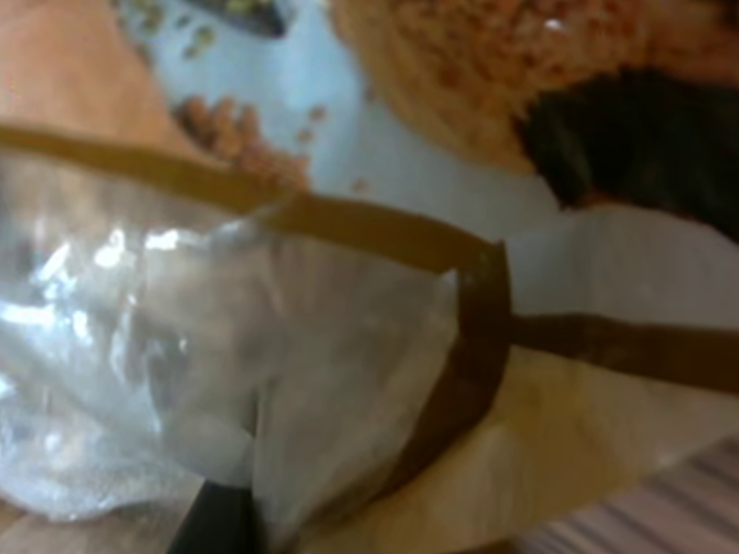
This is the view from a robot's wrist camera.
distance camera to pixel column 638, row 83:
7cm
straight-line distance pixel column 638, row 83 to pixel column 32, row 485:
13cm
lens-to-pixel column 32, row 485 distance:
13cm
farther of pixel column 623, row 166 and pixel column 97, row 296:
Pixel column 97, row 296
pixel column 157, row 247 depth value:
10cm
